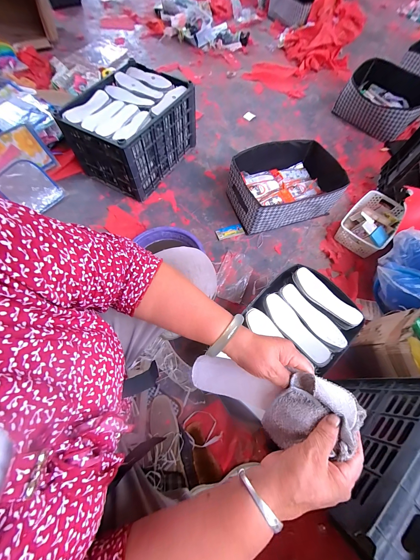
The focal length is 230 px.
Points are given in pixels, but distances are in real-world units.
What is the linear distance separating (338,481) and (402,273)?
0.762 meters

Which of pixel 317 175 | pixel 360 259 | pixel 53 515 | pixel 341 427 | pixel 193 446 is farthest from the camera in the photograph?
pixel 317 175

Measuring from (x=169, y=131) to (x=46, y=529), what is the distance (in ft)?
3.986

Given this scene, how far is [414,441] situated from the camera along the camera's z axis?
31.4cm

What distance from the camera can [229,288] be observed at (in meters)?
0.899

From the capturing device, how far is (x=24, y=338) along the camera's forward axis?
19.0 cm

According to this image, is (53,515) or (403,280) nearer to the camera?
(53,515)

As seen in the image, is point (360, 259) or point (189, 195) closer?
point (360, 259)

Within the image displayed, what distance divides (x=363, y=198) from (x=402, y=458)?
1.047m

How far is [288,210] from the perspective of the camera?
2.920ft

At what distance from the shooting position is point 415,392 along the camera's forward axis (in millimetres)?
392

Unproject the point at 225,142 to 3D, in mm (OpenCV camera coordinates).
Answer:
(85, -725, 1208)

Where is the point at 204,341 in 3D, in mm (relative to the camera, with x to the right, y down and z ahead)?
(-7, 87, 315)

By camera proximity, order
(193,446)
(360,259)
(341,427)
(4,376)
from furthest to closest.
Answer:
1. (360,259)
2. (193,446)
3. (341,427)
4. (4,376)

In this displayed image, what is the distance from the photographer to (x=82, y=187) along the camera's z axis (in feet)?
3.766

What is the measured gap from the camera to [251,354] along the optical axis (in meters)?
0.288

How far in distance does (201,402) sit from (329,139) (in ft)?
4.966

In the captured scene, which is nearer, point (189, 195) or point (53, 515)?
point (53, 515)

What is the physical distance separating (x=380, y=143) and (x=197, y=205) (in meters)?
1.166

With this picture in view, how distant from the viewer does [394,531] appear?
26.6cm

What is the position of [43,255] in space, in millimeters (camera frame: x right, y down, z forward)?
(-154, -22, 214)

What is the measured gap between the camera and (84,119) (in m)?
0.926

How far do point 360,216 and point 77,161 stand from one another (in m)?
1.352
